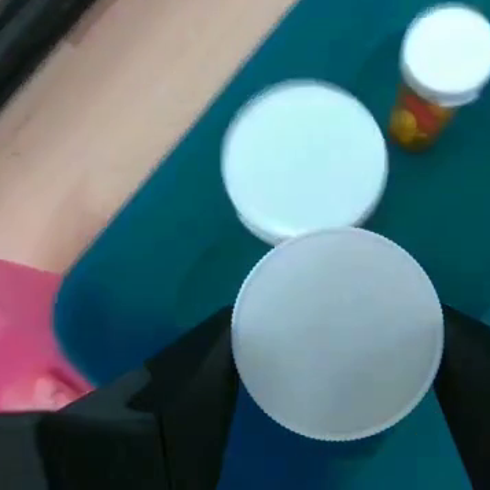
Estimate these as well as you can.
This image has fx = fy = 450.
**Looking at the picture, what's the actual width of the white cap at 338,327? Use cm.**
4.3cm

